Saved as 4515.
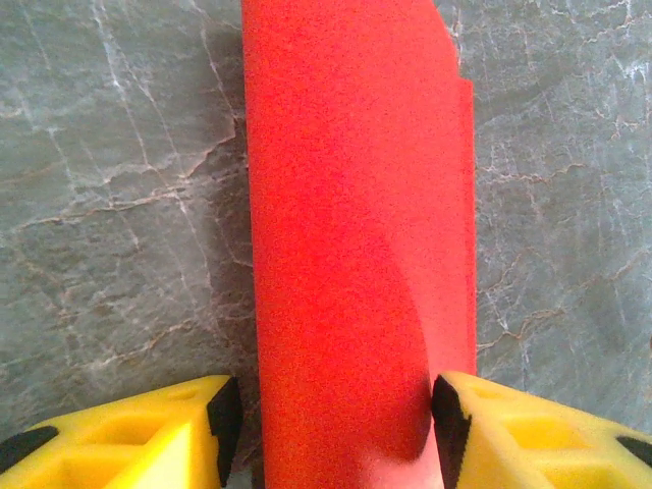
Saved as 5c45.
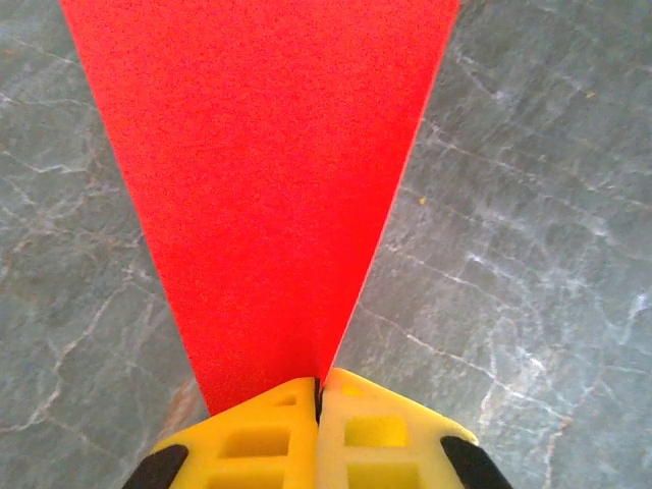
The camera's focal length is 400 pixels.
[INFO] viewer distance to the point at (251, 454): 7.0 cm
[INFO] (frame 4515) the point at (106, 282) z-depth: 8.3 cm
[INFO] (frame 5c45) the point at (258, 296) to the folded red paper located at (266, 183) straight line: 2.8 cm
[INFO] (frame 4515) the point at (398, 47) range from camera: 9.2 cm
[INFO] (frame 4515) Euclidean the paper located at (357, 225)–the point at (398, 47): 4.3 cm
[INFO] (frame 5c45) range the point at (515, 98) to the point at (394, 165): 4.3 cm
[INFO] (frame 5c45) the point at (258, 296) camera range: 9.7 cm
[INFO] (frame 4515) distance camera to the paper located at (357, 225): 8.5 cm
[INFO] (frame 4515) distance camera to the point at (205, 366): 9.3 cm
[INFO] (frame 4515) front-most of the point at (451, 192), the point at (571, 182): The point at (451, 192)
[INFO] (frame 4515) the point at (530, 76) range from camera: 15.4 cm
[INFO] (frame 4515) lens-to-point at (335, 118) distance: 8.3 cm
